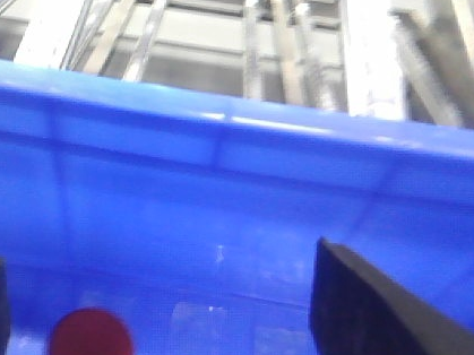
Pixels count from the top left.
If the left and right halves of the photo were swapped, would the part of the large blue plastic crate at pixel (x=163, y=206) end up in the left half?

No

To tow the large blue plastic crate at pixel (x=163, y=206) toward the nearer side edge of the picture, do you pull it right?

No

